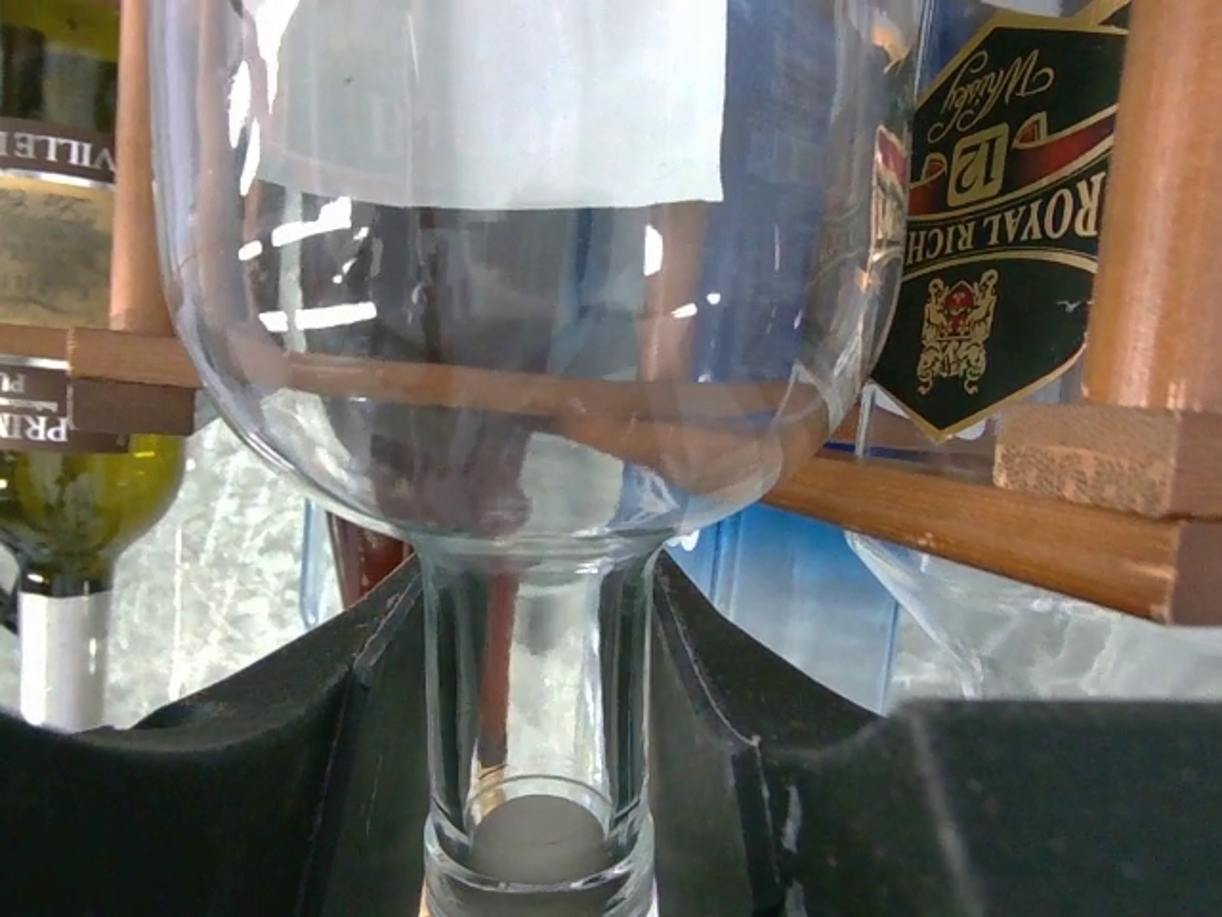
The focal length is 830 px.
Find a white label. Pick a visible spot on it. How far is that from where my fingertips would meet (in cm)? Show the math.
Where the fingertips would meet: at (546, 559), depth ≈ 14.9 cm
White label: at (453, 104), depth ≈ 8.2 cm
Forward = object depth − fingertip depth = 8.2 − 14.9 = -6.7 cm
Right of the fingertips ≈ -0.7 cm
Down from the fingertips ≈ -5.3 cm
Straight-line distance = √(forward² + right² + down²) = √((-6.7)² + (-0.7)² + (-5.3)²) = 8.6 cm
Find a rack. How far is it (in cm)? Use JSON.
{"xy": [1167, 507], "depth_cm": 6.6}
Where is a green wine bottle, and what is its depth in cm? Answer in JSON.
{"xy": [65, 488], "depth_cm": 26.9}
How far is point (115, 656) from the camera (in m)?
0.533
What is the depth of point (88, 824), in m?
0.043
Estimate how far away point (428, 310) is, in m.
0.087
